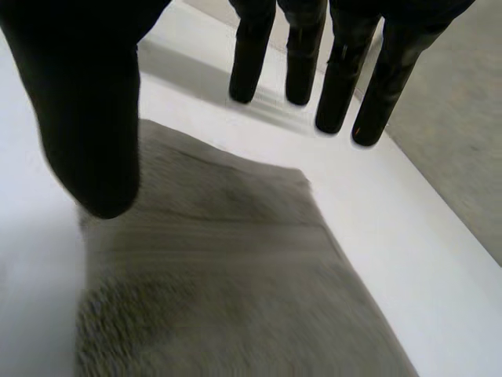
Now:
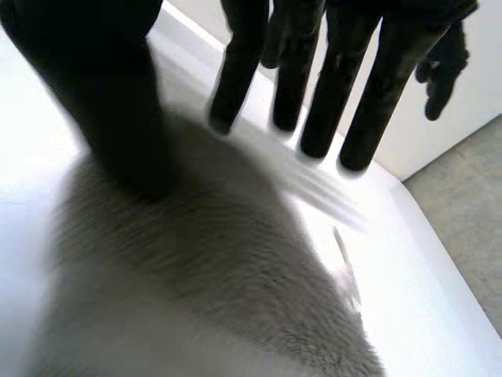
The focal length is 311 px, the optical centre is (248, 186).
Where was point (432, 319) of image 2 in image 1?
[377, 186]
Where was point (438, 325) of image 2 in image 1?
[383, 189]
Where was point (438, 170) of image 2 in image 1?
[370, 63]
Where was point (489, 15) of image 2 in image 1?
out of view
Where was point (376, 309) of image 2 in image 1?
[327, 185]
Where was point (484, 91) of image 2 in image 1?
out of view
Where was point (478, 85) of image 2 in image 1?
out of view
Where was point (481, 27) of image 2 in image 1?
out of view
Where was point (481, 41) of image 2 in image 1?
out of view
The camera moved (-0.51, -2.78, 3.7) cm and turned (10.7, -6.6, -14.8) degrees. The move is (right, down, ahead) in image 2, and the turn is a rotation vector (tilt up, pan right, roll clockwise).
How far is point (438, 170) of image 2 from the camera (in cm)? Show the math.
In image 1: (370, 63)
Lens distortion: small
With the camera's turn undone = (370, 63) rotated by (-10.7, 6.6, 14.8) degrees = (427, 160)
Parallax in x = 427 - 438 = -11 px
Pixels from centre = 427 - 248 = 179 px
Depth = (focal length × move right - pixels from centre × move ahead) / parallax = (311 × (-0.51) - 179 × 3.7) / (-11) = (-158.61 - 662.3) / (-11) = -820.91 / (-11) = 74.6 cm
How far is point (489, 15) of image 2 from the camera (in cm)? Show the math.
In image 1: out of view, so can't triangulate
Depth ≈ 52.7 cm
